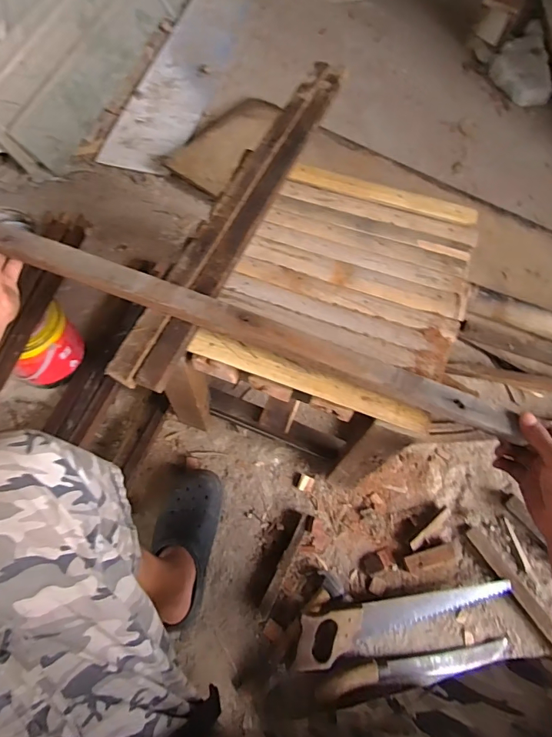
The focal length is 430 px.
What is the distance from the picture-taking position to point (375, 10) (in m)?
1.529

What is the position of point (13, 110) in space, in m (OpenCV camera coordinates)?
(-0.664, -0.652, 1.087)

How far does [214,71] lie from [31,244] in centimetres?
120.0

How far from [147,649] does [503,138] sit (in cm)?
160.2

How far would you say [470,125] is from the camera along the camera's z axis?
137.6cm

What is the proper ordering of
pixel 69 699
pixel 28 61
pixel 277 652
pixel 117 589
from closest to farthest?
pixel 69 699 → pixel 117 589 → pixel 277 652 → pixel 28 61

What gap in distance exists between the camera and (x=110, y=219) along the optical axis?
113.3 centimetres

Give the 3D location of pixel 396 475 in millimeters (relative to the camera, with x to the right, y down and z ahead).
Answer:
(248, 221, 887)

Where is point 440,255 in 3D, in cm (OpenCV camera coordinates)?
(23.4, -16.0, 61.1)

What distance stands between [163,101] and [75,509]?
1.333 meters

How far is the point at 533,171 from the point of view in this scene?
50.57 inches

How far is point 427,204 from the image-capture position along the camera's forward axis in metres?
0.648

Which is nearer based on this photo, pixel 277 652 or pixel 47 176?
pixel 277 652

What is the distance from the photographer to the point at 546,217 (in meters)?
1.238

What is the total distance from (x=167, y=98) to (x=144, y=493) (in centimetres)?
119.6

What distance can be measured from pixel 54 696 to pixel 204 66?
164.8cm

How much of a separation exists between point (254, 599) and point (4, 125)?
4.070ft

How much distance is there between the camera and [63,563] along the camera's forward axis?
16.02 inches

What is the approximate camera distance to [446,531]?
0.866m

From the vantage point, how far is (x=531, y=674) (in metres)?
0.436

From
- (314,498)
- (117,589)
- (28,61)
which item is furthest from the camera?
(28,61)

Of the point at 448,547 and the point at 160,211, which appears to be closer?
the point at 448,547

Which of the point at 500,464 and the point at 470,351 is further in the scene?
the point at 470,351
